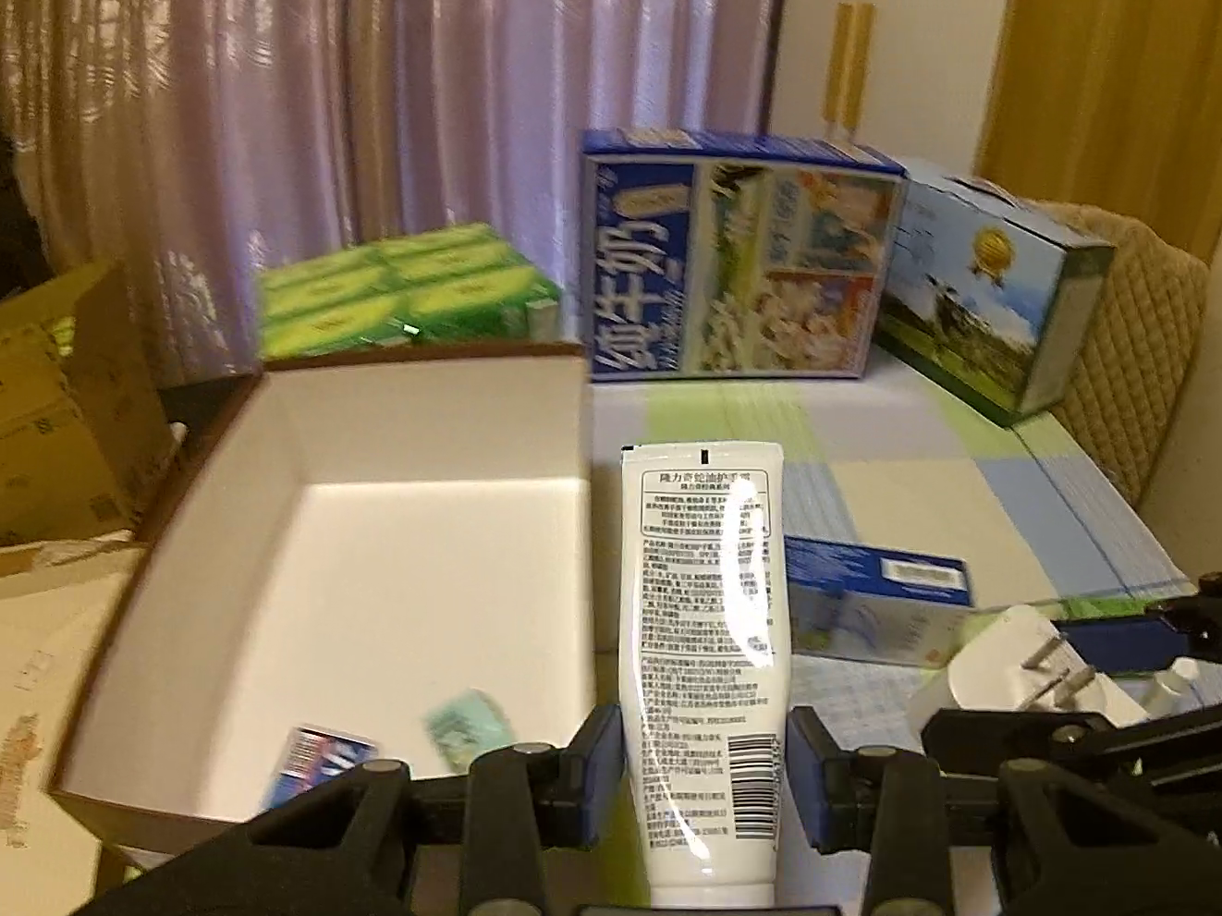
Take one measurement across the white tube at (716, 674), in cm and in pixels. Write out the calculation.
Real span ≈ 3.5 cm
Edge pixels: (619, 674), (788, 674)
Apparent span = 788 − 619 = 169 px
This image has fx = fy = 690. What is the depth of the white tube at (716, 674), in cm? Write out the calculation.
Distance from the camera = focal length × real span / apparent span = 690 × 3.5 / 169 = 14.3 cm
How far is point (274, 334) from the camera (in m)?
0.474
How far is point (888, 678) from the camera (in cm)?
41.9
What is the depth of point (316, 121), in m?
1.046
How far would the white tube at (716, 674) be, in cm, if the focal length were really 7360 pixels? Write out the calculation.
Distance from the camera = focal length × real span / apparent span = 7360 × 3.5 / 169 = 152.4 cm
